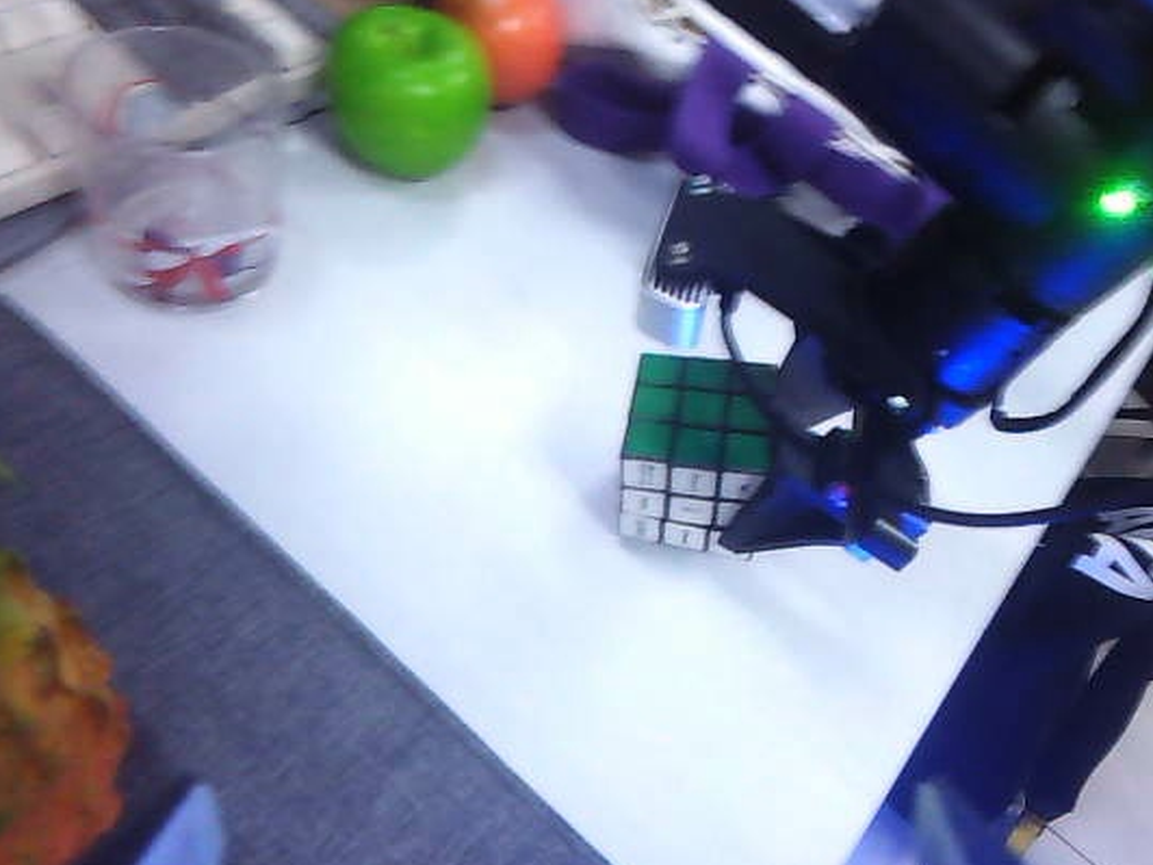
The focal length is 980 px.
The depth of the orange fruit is 0.523 m.
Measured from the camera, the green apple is 0.464 m away.
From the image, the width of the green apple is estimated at 0.077 m.
